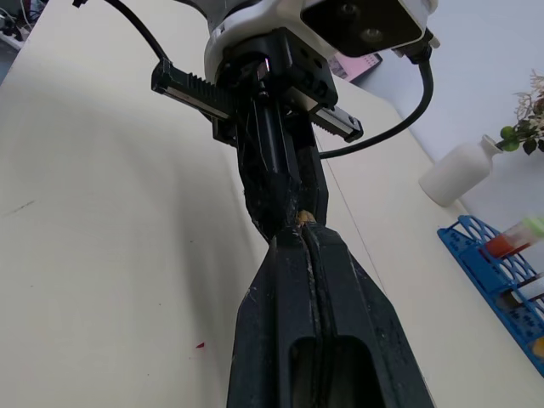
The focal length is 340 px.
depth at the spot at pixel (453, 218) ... 66.6 cm.
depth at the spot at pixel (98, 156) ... 27.7 cm.
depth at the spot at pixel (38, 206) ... 22.4 cm.
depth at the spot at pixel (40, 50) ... 31.7 cm.
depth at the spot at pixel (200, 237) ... 28.1 cm.
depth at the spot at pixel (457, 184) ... 65.8 cm.
